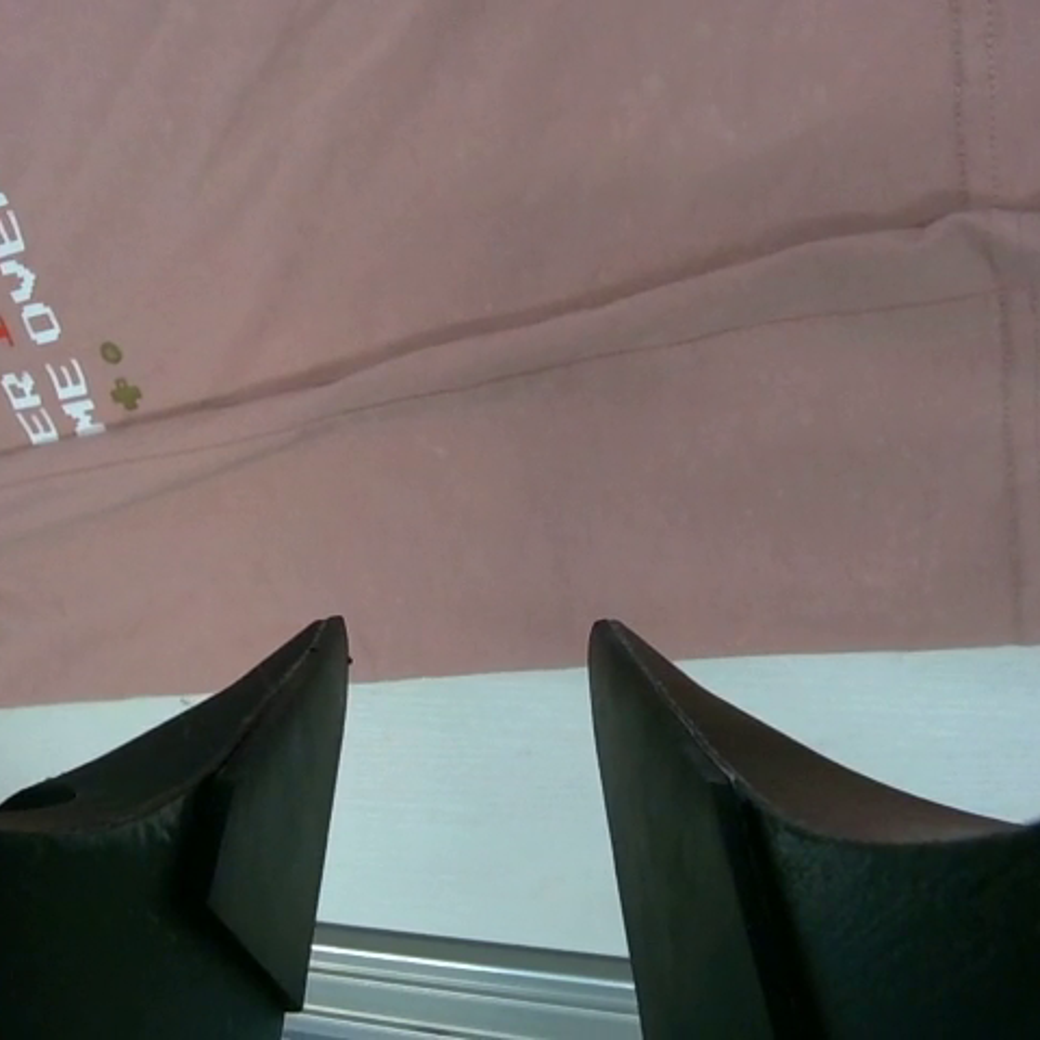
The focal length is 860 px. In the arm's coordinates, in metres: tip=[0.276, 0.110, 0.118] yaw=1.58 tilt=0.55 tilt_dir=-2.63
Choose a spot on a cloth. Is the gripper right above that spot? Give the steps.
Cloth: pixel (473, 330)
Spot straight below the gripper: (575, 457)
Gap right in the picture ~ -0.030 m
Gap up in the picture ~ 0.035 m
Picture right, in the arm's axes = (cos(yaw), sin(yaw)) = (cos(1.58), sin(1.58)) = (-0.009, 1.000)
Picture up, in the arm's axes = (-sin(yaw), cos(yaw)) = (-1.000, -0.009)
Move = gap right * picture right + gap up * picture up = -0.030 * (-0.009, 1.000) + 0.035 * (-1.000, -0.009) = (-0.035, -0.030) m
Goal = tip + move = (0.276, 0.110) + (-0.035, -0.030) = (0.241, 0.080) m
Length of the move = sqrt((-0.035)**2 + (-0.030)**2) = 0.046 m
Lined up (within 0.02 m)? 0.046 >= 0.02, so no
